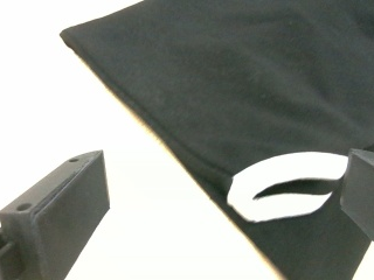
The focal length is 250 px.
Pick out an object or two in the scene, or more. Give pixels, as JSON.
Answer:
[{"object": "cloth", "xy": [261, 88]}]

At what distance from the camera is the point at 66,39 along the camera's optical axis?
0.202 m

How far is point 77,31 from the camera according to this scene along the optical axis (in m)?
0.204

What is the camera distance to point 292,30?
0.222 meters

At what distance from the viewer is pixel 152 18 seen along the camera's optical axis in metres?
0.219

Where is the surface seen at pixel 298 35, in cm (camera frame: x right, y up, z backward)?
(10.1, 9.4, -22.1)

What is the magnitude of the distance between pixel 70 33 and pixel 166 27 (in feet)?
0.250

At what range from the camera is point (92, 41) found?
8.04 inches

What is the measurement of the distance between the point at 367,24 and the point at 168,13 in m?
0.196

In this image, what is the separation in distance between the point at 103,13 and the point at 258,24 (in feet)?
0.446

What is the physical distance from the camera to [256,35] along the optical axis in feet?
0.726

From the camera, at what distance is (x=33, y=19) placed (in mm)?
208

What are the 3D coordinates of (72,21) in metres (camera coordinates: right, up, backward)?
(-0.093, 0.096, -0.210)

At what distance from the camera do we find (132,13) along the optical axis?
218 millimetres
